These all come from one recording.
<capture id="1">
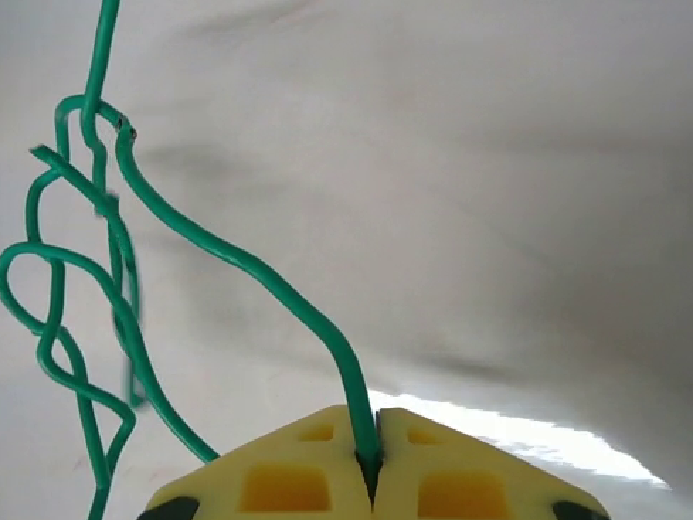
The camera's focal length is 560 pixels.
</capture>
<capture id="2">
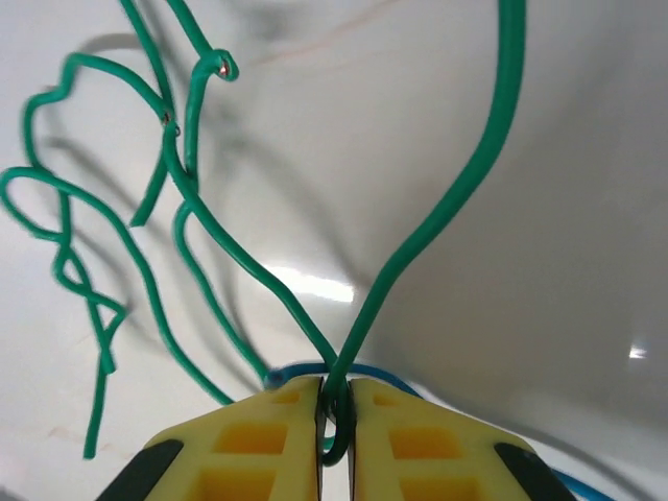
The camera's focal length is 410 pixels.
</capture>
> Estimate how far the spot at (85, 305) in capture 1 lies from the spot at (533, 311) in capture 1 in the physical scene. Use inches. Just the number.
6.6
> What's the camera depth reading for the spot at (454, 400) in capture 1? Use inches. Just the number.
5.0
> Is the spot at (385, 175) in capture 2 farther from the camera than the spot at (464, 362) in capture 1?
No.
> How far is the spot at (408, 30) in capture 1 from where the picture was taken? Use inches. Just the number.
4.8
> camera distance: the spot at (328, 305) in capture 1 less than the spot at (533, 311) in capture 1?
No.
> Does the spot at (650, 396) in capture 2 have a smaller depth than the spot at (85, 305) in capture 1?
Yes.
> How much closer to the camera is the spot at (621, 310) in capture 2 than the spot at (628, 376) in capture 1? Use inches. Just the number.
1.1
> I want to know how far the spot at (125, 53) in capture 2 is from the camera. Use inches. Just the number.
4.0
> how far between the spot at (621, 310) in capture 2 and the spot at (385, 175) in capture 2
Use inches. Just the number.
2.0
